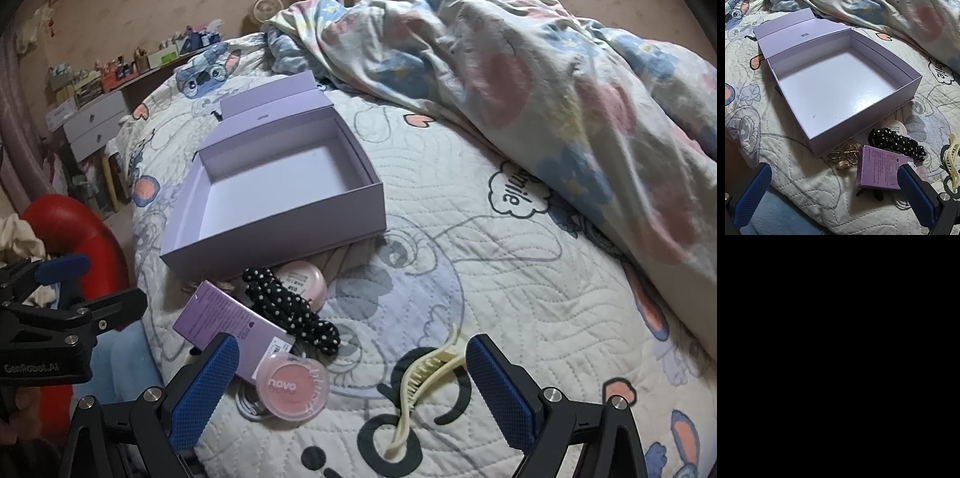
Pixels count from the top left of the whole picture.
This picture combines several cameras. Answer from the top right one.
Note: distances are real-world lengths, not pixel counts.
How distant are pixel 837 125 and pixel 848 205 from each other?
109mm

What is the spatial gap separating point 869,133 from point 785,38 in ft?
1.031

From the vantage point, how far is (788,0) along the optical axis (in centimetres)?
53.4

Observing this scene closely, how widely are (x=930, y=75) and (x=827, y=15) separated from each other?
449 mm

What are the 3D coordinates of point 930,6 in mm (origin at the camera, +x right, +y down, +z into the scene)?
(277, -340, 314)

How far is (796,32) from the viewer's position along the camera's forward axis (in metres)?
0.361

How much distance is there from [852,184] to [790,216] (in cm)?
10.5

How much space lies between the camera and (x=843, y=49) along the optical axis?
37.5 cm

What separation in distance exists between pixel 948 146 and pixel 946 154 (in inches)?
0.86

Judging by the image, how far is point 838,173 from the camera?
205mm

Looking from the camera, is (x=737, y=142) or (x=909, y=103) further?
(x=909, y=103)

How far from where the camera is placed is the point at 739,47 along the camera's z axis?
0.383 meters

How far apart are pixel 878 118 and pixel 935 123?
0.138 metres

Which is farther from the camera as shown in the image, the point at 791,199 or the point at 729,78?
the point at 729,78

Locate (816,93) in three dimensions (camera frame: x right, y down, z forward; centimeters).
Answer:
(-5.0, -4.8, 29.2)

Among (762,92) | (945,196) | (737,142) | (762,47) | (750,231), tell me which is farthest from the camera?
(762,47)

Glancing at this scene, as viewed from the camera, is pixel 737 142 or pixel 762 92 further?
pixel 762 92

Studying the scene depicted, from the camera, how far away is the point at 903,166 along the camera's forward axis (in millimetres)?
102

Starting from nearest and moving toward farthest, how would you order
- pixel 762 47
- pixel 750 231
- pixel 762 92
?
pixel 750 231
pixel 762 92
pixel 762 47

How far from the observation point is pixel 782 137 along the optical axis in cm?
22.6

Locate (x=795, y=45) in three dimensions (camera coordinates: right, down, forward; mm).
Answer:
(-101, -159, 299)

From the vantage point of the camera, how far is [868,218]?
171 mm

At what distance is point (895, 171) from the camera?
0.598ft
